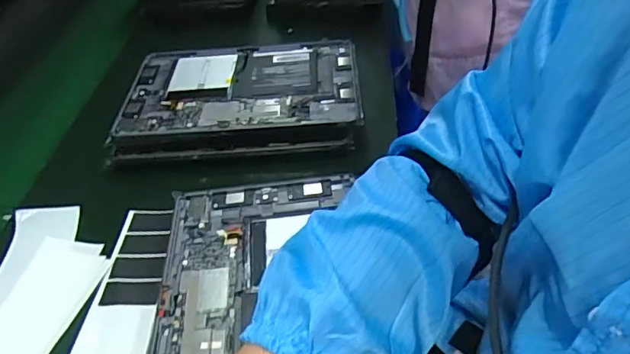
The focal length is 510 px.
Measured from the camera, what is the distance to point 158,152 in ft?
1.771

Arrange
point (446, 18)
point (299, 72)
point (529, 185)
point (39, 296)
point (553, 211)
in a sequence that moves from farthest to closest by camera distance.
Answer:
1. point (446, 18)
2. point (299, 72)
3. point (39, 296)
4. point (529, 185)
5. point (553, 211)

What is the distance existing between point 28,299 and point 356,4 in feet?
1.885

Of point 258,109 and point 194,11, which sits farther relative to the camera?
point 194,11

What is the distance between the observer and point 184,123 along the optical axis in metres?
0.541

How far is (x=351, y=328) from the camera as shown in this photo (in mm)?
279

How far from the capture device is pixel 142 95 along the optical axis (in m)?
0.590

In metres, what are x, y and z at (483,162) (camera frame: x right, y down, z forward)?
(0.102, -0.009, 0.311)

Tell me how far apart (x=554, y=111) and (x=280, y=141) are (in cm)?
32.2

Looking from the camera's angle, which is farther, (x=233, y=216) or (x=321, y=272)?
(x=233, y=216)

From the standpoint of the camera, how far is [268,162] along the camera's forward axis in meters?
0.545

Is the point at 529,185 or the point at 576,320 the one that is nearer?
the point at 576,320

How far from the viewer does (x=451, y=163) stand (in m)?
0.314

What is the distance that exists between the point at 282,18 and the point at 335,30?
0.305 feet

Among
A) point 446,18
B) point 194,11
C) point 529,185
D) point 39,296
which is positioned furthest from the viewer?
point 194,11

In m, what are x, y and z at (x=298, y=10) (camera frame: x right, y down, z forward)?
(-0.025, -0.258, 0.793)

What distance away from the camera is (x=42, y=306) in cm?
42.8

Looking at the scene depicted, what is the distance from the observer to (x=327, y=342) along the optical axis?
28.0 centimetres

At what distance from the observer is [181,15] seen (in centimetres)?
84.5

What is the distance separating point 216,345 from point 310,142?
0.236 metres

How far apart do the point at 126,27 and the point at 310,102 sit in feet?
1.770

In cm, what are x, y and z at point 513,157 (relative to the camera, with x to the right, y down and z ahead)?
(10.9, -1.1, 28.1)
